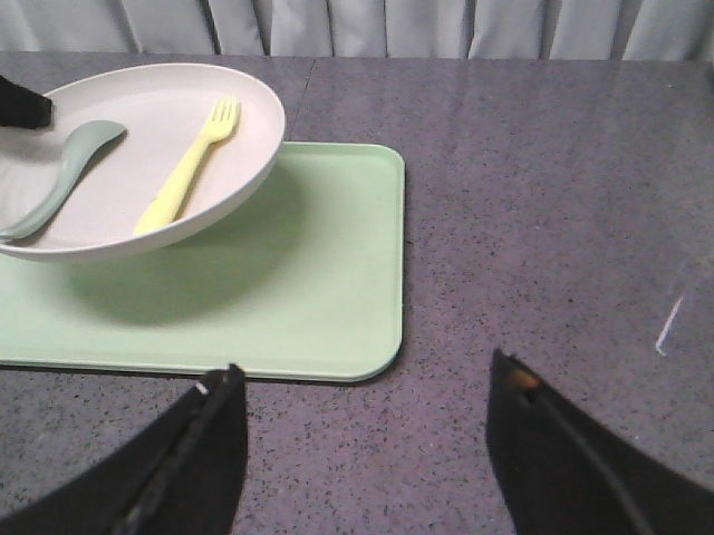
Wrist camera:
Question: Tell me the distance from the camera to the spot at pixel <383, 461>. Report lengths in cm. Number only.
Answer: 30.5

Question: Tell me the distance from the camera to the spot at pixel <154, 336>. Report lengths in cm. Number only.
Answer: 36.8

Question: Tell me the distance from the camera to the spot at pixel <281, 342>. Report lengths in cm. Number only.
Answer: 36.2

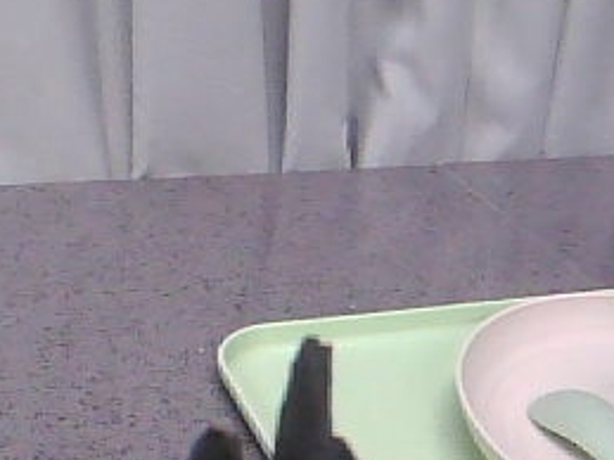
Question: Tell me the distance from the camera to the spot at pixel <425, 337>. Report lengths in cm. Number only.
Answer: 60.9

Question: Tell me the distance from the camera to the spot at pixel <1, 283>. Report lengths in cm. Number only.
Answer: 62.6

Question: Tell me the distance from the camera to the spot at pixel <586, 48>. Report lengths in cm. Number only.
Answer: 87.5

